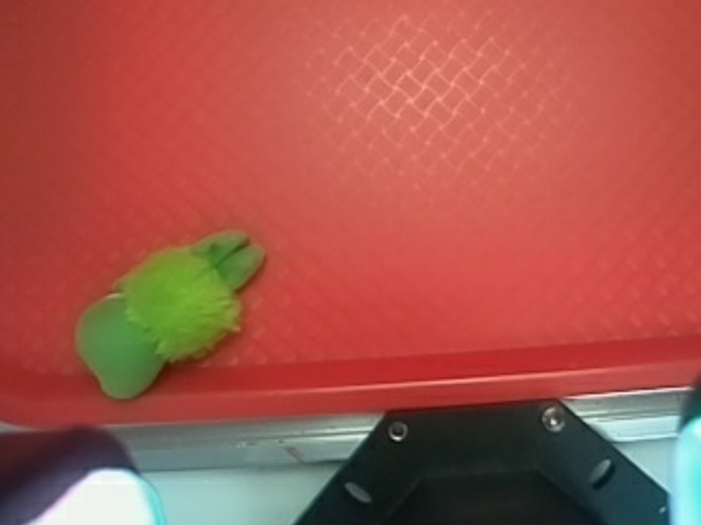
Distance between the fuzzy green plush turtle at (166, 313) and the red tray at (419, 371) please
Give it in m. Round it. Number only.
0.10
In this picture, how far from the camera is the fuzzy green plush turtle at (166, 313) (m)? Round it. Number only.
0.27
Give the depth of the red tray at (419, 371) relative to the camera. Give it in m. Round it. Number only.
0.27
